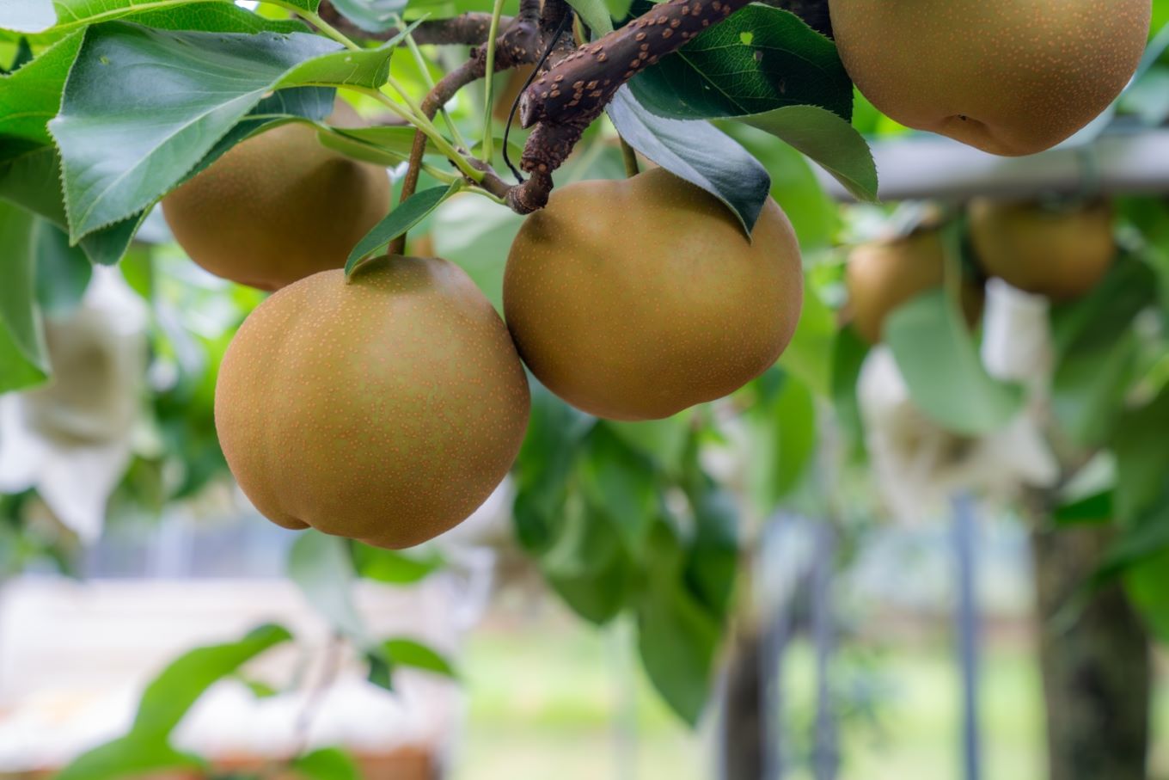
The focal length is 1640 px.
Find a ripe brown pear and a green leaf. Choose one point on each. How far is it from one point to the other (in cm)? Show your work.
Ripe brown pear: at (372, 402), depth ≈ 48.8 cm
Green leaf: at (175, 107), depth ≈ 46.8 cm
Offset across the image ≈ 10.0 cm
Depth offset = 48.8 - 46.8 = 2.0 cm
Distance = √(offset across the image² + depth offset²) = √(10.0² + 2.0²) = 10.2 cm
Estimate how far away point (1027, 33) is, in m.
0.48
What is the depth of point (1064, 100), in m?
0.48
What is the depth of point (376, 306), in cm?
50.1
